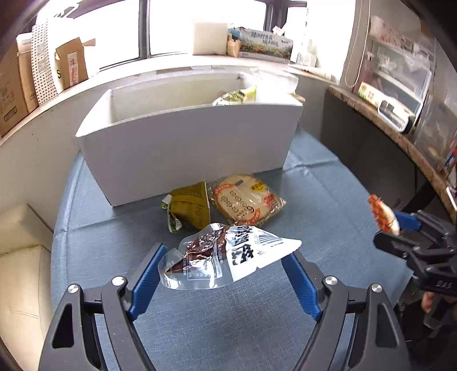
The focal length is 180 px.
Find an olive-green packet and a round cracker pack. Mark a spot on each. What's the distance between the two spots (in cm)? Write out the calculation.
Olive-green packet: pixel (191, 210), depth ≈ 19.3 cm
Round cracker pack: pixel (246, 198), depth ≈ 22.4 cm
Offset in the image plane ≈ 6.5 cm
Depth offset = 22.4 − 19.3 = 3.1 cm
Straight-line distance = √(offset in the image plane² + depth offset²) = √(6.5² + 3.1²) = 7.2 cm
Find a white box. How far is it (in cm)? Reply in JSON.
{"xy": [186, 148], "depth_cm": 19.5}
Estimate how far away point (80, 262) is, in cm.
15.9
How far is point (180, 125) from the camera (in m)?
0.170
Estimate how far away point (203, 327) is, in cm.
13.9
